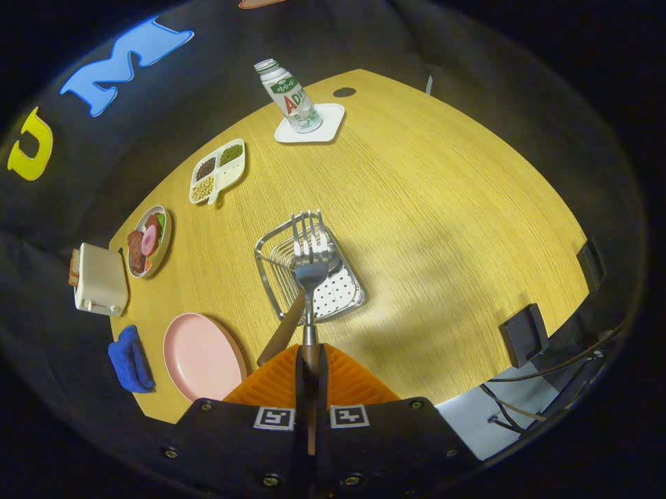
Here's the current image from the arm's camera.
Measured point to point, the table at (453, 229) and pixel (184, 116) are 24.8 in apart.
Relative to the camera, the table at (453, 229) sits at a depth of 9.5 in.
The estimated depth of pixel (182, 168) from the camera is 19.8 in.
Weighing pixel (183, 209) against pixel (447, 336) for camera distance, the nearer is pixel (447, 336).
